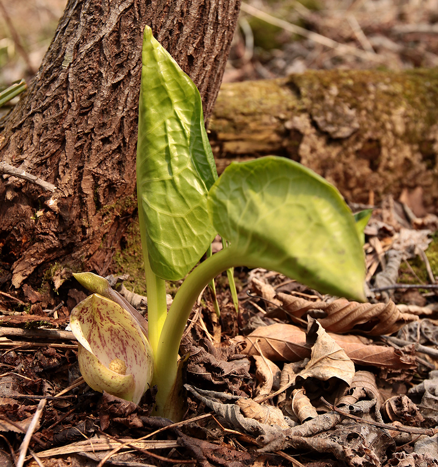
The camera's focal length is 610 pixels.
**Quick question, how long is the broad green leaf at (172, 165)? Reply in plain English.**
Roughly 19 cm.

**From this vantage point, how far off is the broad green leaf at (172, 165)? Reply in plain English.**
The depth is 46 cm.

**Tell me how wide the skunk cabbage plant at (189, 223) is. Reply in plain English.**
About 21 cm, judging by the image.

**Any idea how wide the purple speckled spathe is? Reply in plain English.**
It's about 5 cm across.

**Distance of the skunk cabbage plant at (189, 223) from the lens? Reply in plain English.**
About 46 cm.

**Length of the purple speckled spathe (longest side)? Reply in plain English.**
That's around 9 cm.

